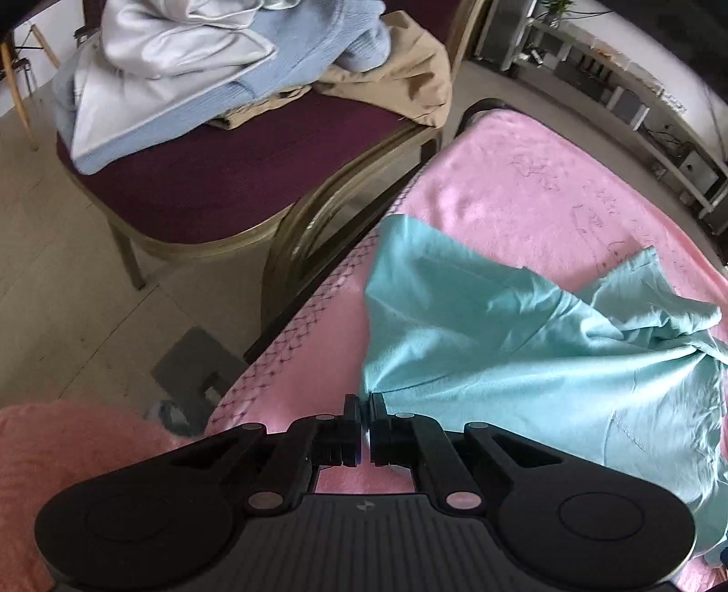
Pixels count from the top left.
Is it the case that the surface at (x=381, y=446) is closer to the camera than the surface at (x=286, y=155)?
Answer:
yes
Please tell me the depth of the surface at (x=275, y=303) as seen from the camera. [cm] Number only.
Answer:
27.6
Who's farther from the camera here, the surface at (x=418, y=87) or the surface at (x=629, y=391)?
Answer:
surface at (x=418, y=87)
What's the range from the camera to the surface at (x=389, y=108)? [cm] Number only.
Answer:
26.9
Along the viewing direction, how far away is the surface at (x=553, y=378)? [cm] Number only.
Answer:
19.1
